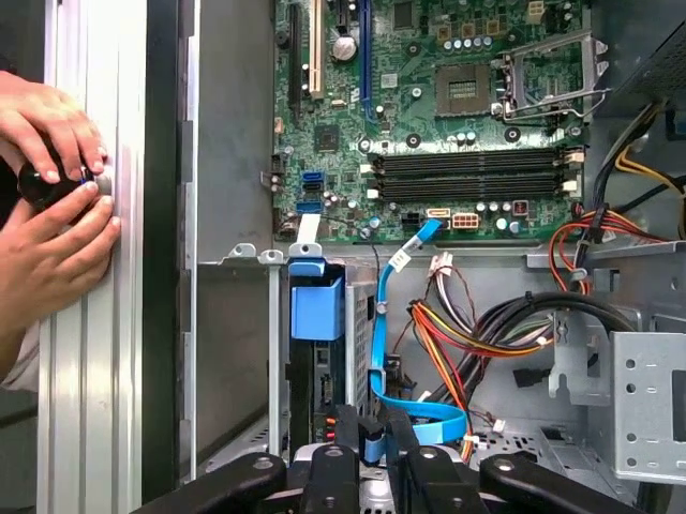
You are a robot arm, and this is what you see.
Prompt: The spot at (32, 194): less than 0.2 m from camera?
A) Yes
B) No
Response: B)

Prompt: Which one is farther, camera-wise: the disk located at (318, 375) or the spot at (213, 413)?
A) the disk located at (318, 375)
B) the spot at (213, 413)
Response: B)

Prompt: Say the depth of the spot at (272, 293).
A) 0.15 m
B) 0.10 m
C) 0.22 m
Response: C)

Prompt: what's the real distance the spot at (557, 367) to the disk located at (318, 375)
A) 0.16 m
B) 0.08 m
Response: A)

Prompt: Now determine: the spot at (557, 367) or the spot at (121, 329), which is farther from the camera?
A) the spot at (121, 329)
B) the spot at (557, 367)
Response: A)

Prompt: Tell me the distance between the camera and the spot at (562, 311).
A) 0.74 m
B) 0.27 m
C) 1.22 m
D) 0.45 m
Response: B)

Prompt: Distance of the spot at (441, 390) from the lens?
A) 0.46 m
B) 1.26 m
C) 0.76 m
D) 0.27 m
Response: D)

